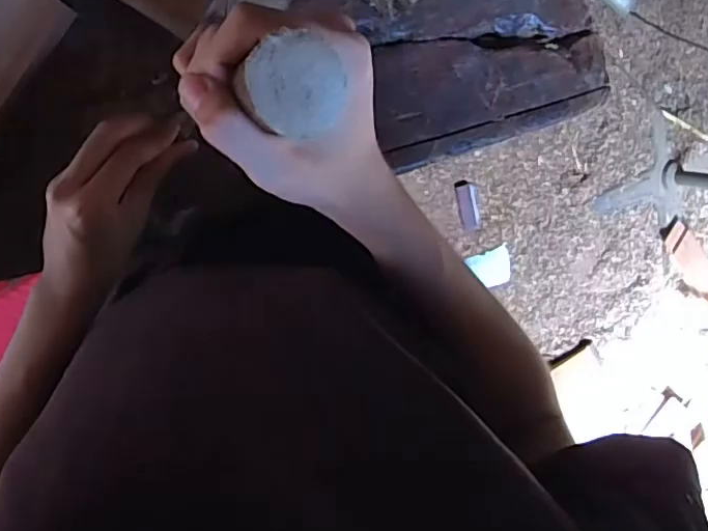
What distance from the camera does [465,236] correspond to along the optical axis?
57.38 inches

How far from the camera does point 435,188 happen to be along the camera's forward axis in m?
1.43

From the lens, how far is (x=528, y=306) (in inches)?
60.04

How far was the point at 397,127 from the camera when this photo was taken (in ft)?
1.56

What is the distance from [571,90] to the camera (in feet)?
1.65

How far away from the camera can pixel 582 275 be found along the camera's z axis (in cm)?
156.0

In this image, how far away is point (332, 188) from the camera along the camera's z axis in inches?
10.38

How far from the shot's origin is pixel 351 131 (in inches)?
9.96

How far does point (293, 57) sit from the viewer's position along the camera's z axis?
206 mm
